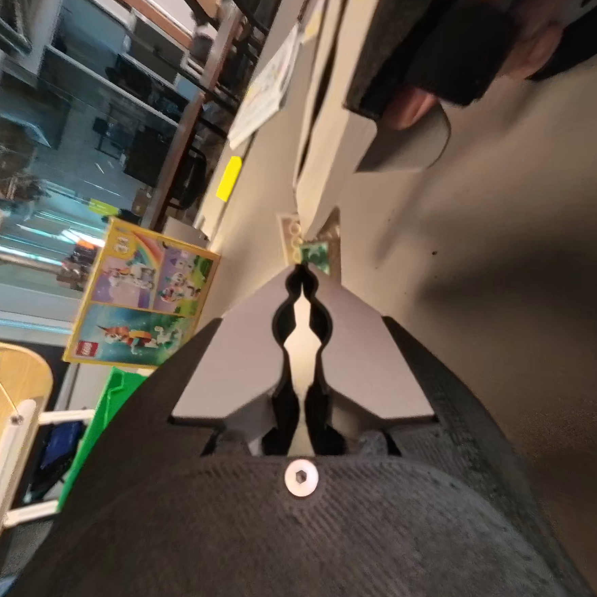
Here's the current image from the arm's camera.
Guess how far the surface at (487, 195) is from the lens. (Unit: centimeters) 13.5 cm.
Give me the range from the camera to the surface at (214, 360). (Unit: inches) 3.1 in.
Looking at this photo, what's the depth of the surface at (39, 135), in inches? 172.6 in.
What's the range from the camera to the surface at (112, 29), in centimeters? 445.1 cm.
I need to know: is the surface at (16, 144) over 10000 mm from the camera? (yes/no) No.
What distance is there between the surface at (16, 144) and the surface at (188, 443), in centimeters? 652.3 cm.
